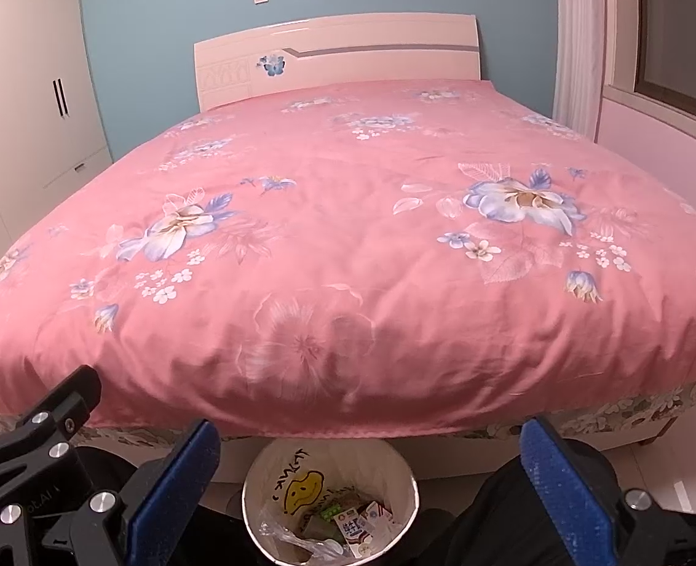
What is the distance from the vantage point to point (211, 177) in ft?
2.732

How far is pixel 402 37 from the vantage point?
1.961 m

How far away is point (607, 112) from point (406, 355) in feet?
6.903

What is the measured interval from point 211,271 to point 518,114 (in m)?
1.270

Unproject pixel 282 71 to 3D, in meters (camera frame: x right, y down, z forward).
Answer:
(-0.421, -1.331, 2.085)

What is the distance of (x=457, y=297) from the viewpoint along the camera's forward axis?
0.400 meters

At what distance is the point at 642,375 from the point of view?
0.372 meters

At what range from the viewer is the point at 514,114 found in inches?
48.44

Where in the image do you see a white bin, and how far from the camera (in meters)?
(332,521), 0.642 meters

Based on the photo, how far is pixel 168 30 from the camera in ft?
6.191

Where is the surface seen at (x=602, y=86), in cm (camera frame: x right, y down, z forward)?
(139.3, -115.5, 155.7)

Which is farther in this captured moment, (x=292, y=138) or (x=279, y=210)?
(x=292, y=138)

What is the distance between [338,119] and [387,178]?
0.690 meters

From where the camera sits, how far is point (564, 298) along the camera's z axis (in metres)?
0.382

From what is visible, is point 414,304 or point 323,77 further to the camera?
point 323,77

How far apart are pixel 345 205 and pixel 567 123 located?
206.6 cm

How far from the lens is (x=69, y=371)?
40.0 cm

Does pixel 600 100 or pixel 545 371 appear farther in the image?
pixel 600 100
